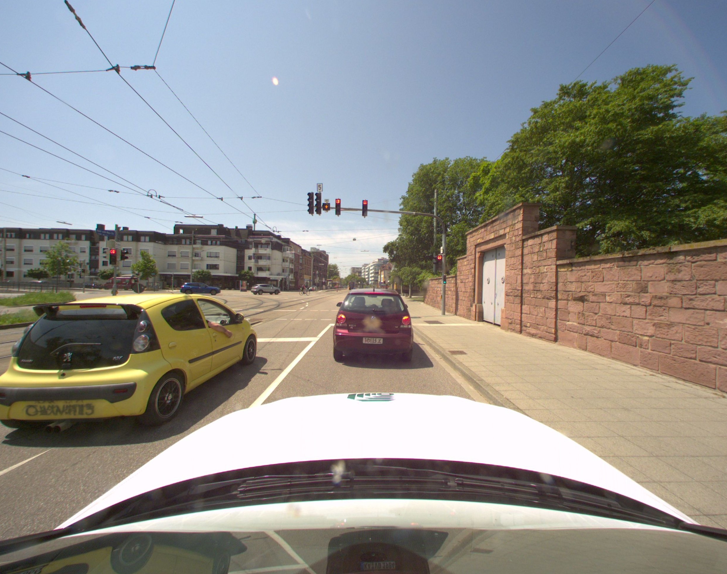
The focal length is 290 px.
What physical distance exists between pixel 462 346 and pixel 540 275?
10.0ft

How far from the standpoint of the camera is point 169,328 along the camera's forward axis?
137 inches

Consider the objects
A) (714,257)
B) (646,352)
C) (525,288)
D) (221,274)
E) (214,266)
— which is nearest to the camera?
(714,257)

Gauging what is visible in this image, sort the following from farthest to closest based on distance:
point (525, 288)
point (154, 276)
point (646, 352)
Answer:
1. point (154, 276)
2. point (525, 288)
3. point (646, 352)

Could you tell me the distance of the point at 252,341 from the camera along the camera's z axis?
565cm

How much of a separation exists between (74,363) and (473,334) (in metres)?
8.28

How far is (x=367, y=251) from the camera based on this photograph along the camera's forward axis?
2316 inches

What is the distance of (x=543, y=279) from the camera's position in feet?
24.1

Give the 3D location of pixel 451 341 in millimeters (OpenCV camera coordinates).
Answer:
(2259, 1378, 7300)

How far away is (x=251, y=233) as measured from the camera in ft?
243

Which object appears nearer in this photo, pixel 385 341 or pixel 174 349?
pixel 174 349

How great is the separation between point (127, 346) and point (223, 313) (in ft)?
7.97

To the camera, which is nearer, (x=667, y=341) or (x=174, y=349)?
(x=174, y=349)

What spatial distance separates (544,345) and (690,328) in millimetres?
2729

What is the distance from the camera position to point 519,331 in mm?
8430

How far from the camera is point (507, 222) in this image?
364 inches

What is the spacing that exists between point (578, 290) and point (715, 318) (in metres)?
2.45

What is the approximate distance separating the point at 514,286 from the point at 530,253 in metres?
1.16

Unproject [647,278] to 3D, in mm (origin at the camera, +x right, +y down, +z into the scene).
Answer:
(4707, -138, 4681)

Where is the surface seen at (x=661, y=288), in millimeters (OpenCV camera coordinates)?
(4685, 28, 4440)

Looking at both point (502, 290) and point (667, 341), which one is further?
point (502, 290)

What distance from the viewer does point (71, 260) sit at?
57298mm

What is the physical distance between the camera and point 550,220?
14.2 m
